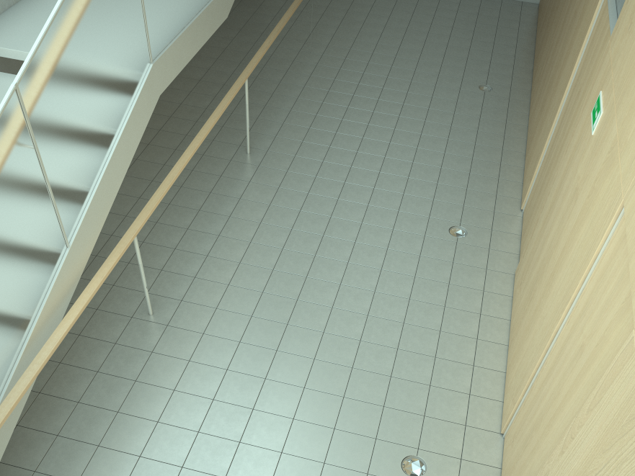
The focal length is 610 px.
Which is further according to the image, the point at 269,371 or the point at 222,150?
the point at 222,150

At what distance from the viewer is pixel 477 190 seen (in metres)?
7.12

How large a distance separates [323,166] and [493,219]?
1.94 metres

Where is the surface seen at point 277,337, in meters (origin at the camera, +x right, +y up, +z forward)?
(-0.34, -0.82, 5.17)

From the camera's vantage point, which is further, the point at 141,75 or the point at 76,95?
the point at 141,75

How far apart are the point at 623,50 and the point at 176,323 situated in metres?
3.69

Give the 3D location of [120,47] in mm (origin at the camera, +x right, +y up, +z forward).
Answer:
(-1310, 1198, 4586)

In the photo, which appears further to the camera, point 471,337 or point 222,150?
point 222,150

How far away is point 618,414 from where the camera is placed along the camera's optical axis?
7.74 feet

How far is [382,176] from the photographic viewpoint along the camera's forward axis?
721cm

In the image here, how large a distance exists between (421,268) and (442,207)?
41.5 inches

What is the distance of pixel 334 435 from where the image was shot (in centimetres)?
439

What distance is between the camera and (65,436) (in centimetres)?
424

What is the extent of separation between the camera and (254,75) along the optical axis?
8906 mm

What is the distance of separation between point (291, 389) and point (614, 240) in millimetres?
2514

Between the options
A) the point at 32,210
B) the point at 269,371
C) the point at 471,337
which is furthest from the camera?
the point at 471,337

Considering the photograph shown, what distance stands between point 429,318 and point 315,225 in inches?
63.7

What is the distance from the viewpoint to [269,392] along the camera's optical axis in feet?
15.4

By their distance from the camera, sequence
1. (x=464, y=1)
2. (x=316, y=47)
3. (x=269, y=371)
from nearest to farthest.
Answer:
(x=269, y=371), (x=316, y=47), (x=464, y=1)

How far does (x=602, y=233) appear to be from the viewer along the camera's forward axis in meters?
3.43

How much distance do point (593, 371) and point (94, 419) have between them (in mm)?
3409

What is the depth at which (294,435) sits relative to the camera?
437 cm

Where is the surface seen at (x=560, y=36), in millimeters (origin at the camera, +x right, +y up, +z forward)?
(2618, 2065, 7564)
